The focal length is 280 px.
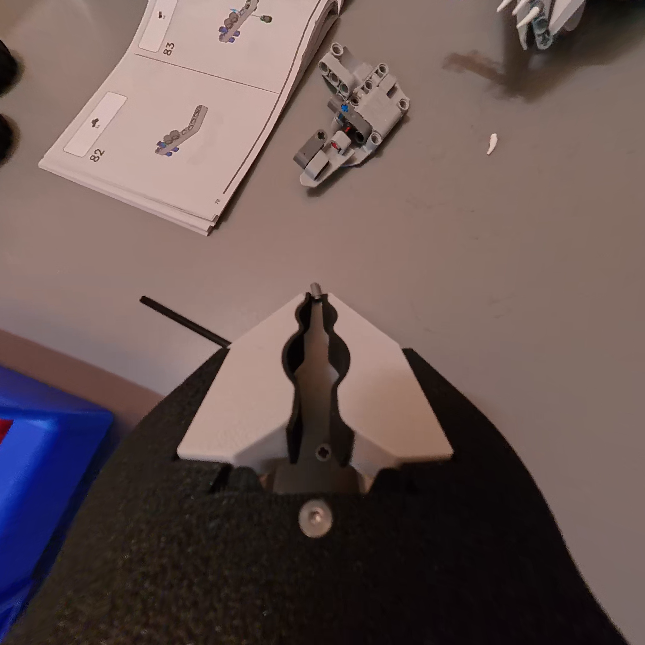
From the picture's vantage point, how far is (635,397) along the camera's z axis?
13.9 cm

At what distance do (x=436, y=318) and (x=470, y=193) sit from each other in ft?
0.271

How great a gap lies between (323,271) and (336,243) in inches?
0.76

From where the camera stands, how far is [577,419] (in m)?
0.137

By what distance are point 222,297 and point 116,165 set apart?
0.116 meters

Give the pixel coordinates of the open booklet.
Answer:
(187, 101)

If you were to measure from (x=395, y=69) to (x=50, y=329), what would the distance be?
0.272 meters

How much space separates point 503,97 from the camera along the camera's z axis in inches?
7.43

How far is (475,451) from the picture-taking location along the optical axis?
6.5 centimetres

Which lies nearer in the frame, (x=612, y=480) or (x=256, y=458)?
(x=256, y=458)

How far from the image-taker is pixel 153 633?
0.037 metres

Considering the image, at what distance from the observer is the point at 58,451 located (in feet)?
0.311

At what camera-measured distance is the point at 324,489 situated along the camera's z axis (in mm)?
131

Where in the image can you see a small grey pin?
[315,289]

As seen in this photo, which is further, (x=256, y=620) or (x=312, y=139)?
(x=312, y=139)

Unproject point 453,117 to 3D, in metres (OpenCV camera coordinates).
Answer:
(0.085, -0.134, 0.185)

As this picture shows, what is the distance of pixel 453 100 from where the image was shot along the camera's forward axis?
189 mm

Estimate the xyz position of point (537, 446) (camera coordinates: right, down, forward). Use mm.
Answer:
(103, 59, 135)

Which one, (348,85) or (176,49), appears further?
(176,49)
